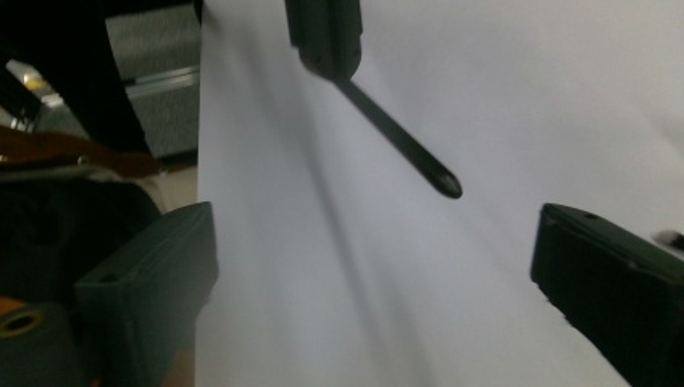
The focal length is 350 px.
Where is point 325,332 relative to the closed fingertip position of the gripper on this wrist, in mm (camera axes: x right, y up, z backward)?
(-17, -65, -65)

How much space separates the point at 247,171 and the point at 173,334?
0.170 meters

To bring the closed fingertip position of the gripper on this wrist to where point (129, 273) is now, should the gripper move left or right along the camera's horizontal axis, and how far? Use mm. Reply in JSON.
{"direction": "left", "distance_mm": 44}

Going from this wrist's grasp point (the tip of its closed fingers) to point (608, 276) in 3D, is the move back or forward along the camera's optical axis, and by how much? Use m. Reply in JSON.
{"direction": "back", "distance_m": 0.042}

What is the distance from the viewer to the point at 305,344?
17.5 cm

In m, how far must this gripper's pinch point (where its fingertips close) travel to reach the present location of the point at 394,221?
0.099

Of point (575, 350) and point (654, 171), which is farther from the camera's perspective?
point (654, 171)

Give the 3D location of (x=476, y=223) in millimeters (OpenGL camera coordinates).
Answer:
(79, -18, -204)

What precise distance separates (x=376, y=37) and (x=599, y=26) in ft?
0.606

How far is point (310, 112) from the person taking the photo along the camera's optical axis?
257mm

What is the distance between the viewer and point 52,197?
0.931 feet

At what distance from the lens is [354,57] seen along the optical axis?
0.164 metres

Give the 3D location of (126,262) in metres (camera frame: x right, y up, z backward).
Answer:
(-0.038, -0.012, -0.062)

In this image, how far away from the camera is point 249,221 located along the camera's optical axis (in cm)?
21.3

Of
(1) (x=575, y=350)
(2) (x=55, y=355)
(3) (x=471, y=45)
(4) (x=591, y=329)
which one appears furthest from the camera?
(3) (x=471, y=45)

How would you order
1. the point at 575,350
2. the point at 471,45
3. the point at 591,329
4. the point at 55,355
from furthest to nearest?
the point at 471,45 > the point at 575,350 > the point at 591,329 > the point at 55,355

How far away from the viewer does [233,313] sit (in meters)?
0.184

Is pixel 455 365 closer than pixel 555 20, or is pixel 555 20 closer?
pixel 455 365

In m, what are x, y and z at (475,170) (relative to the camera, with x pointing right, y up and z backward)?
(0.085, 0.014, -0.223)

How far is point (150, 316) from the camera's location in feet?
0.201

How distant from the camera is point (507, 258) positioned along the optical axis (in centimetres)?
19.2

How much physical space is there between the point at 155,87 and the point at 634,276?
1457 mm

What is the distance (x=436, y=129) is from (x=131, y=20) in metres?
1.723

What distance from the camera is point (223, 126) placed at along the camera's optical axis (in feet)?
0.833

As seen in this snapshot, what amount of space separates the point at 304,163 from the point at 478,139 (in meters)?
0.118

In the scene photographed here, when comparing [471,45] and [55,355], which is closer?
[55,355]

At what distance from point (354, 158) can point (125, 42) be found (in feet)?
5.207
